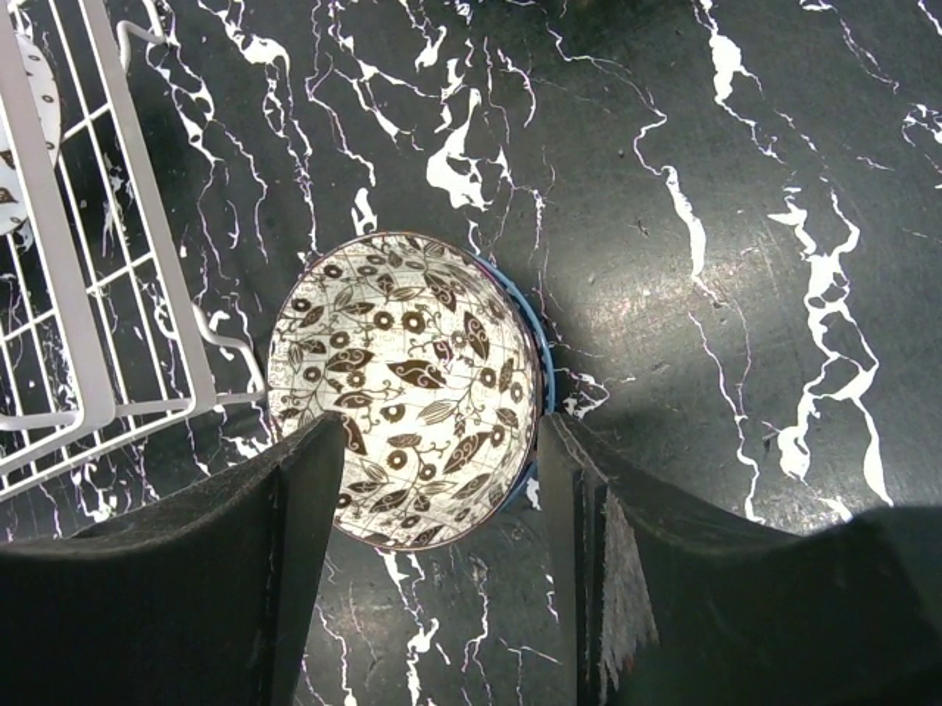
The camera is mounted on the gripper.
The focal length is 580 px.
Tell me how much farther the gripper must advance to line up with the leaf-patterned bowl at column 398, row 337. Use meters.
0.090 m
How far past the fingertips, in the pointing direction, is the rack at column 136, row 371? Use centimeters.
13.9 cm
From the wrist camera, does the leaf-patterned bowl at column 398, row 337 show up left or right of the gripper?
left
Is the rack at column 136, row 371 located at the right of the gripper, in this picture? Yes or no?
no
